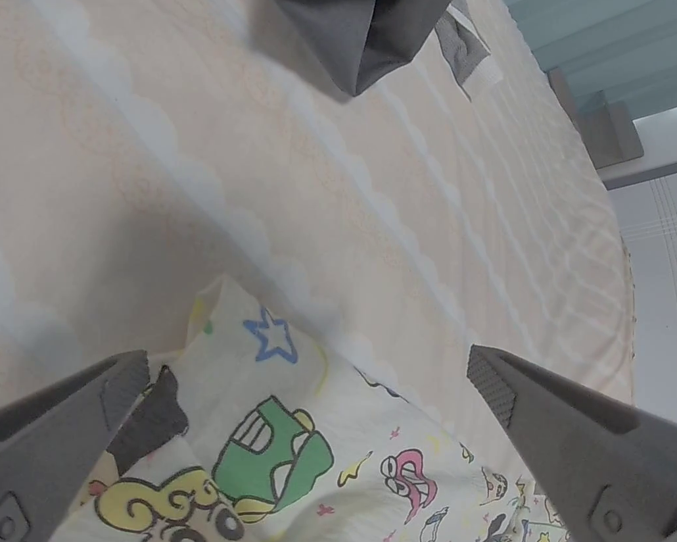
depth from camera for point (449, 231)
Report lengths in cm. 26.1 cm
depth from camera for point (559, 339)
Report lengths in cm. 47.1 cm
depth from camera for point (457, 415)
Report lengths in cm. 25.2 cm
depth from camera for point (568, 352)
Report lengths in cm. 49.5 cm
